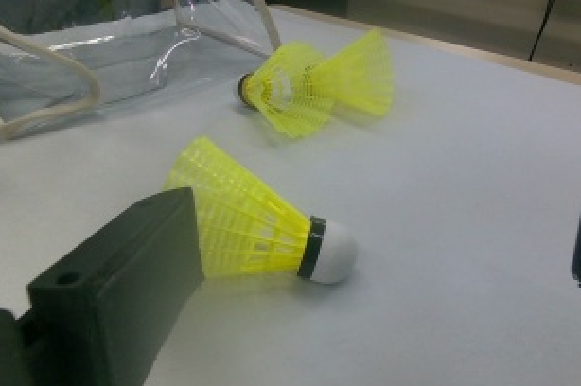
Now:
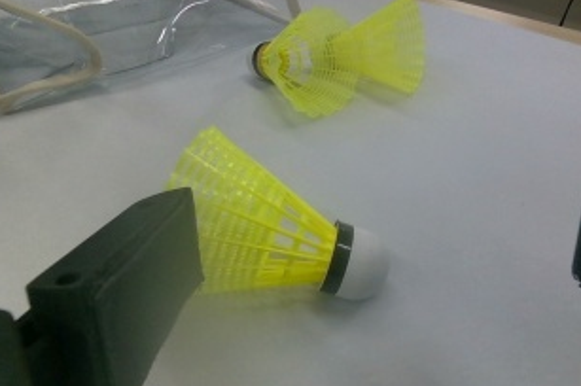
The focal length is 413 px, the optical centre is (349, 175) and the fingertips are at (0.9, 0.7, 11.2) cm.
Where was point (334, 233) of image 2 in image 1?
[308, 225]
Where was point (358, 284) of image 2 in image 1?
[329, 268]
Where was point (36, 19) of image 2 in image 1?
[45, 55]
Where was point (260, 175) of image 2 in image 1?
[245, 175]
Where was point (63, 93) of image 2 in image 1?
[63, 121]
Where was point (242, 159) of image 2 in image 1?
[229, 163]
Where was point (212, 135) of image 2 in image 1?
[204, 142]
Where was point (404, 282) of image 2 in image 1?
[371, 270]
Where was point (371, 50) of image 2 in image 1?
[345, 79]
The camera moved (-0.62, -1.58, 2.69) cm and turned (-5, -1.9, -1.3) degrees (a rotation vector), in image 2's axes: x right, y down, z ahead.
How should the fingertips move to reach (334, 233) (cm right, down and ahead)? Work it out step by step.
Same point in image 1: (308, 225)
Lens distortion: small
Corrected for the turn = (308, 225) rotated by (5, 1.9, 1.3) degrees = (321, 188)
Shift in y = 188 - 233 = -45 px
Pixels from centre = 188 - 175 = 13 px
Depth = (focal length * move down - pixels from centre * move ahead) / shift = (413 * (-1.58) - 13 * 2.69) / (-45) = (-652.54 - 34.97) / (-45) = -687.51 / (-45) = 15.3 cm
Right of the camera = (x - centre x) * depth / focal length = (334 - 349) * 15.3 / 413 = -0.6 cm
Down from the camera = (y - centre y) * depth / focal length = (233 - 175) * 15.3 / 413 = 2.1 cm
Offset = (right, down, depth) - fingertips = (-0.6, 2.1, 15.3) - (0.9, 0.7, 11.2) = (-1.5, 1.4, 4.1) cm
Would the fingertips close on that exact spot? no
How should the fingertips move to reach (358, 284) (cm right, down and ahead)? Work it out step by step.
Same point in image 1: (329, 268)
Lens distortion: small
Corrected for the turn = (329, 268) rotated by (5, 1.9, 1.3) degrees = (341, 230)
Shift in y = 230 - 284 = -54 px
Pixels from centre = 230 - 175 = 55 px
Depth = (focal length * move down - pixels from centre * move ahead) / shift = (413 * (-1.58) - 55 * 2.69) / (-54) = (-652.54 - 147.95) / (-54) = -800.49 / (-54) = 14.8 cm
Right of the camera = (x - centre x) * depth / focal length = (358 - 349) * 14.8 / 413 = 0.3 cm
Down from the camera = (y - centre y) * depth / focal length = (284 - 175) * 14.8 / 413 = 3.9 cm
Offset = (right, down, depth) - fingertips = (0.3, 3.9, 14.8) - (0.9, 0.7, 11.2) = (-0.6, 3.2, 3.6) cm
Would the fingertips close on that exact spot? no
